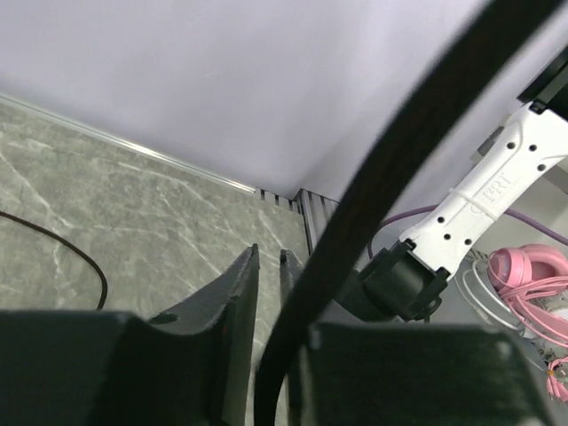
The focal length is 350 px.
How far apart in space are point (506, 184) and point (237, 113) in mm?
405

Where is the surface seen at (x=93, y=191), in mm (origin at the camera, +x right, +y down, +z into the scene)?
(-240, -30, 437)

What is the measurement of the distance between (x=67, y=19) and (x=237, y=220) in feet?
1.20

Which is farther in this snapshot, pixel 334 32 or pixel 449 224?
pixel 334 32

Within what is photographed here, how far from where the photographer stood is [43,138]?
0.46 m

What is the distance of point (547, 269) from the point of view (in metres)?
0.67

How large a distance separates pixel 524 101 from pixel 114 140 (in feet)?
1.78

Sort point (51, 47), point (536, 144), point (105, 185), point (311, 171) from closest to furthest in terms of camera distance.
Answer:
1. point (536, 144)
2. point (105, 185)
3. point (51, 47)
4. point (311, 171)

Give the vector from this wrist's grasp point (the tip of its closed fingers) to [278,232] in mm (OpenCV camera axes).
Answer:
(-2, 11, 409)

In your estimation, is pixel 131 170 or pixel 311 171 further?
pixel 311 171

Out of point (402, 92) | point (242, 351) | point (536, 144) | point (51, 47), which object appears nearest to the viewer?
point (242, 351)

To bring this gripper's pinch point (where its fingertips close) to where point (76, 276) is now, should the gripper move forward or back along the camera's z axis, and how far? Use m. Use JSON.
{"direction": "forward", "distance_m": 0.198}

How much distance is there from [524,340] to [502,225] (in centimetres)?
34.4

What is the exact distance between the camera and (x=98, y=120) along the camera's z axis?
0.57 metres

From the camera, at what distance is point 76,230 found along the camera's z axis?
1.264ft

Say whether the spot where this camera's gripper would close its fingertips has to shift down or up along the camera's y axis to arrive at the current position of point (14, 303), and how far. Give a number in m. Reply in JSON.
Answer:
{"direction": "down", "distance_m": 0.060}

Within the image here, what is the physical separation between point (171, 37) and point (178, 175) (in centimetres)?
20.0

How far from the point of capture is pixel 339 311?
0.271 feet

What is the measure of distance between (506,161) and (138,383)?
0.41 m

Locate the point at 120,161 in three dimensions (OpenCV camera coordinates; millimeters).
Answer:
(-236, -77, 502)

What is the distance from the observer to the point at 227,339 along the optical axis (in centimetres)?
7.7

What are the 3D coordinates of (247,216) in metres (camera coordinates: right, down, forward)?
(-0.057, 0.001, 0.552)

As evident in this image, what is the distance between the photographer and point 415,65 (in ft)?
1.82

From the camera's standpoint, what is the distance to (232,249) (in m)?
0.48

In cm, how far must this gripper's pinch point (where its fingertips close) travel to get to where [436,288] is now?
28.5

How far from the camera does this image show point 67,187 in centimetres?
42.2
